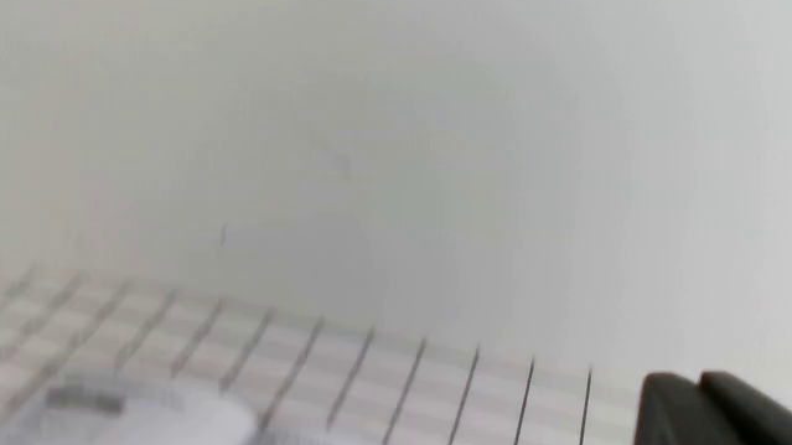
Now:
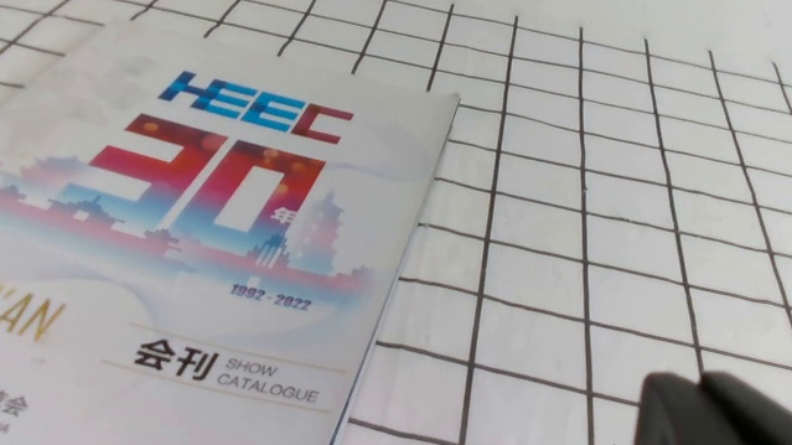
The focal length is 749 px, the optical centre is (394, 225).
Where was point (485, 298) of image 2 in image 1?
out of view
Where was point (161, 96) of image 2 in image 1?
out of view
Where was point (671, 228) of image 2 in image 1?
out of view
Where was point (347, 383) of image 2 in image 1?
out of view
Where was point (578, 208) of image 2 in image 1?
out of view
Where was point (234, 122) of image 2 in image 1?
out of view
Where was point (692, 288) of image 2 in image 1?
out of view
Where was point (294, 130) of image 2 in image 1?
out of view
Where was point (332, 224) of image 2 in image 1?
out of view
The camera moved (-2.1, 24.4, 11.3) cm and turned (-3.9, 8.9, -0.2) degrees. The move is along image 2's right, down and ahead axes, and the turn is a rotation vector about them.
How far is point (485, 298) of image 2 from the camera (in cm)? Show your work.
In image 1: out of view, so can't triangulate
Estimated depth ≈ 32.9 cm
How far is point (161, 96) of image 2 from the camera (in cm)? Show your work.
In image 1: out of view, so can't triangulate
Estimated depth ≈ 39.4 cm
